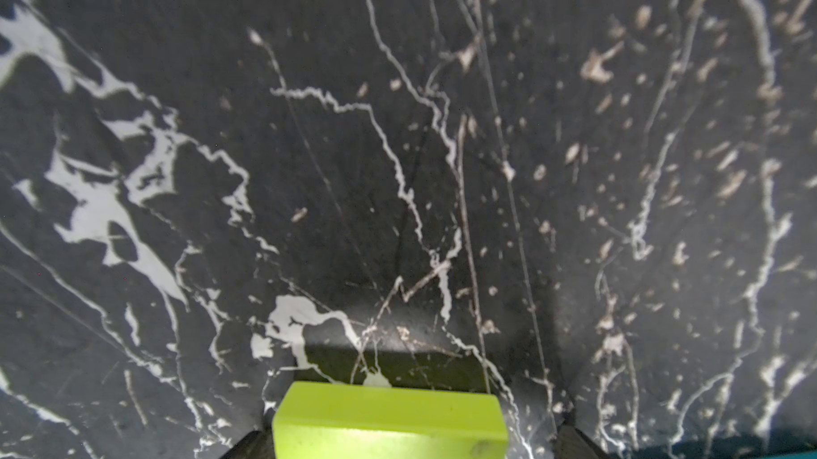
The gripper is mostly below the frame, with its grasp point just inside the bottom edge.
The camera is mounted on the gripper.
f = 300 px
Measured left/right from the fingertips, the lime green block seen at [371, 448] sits 12mm to the left.
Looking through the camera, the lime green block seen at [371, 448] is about 78mm away.
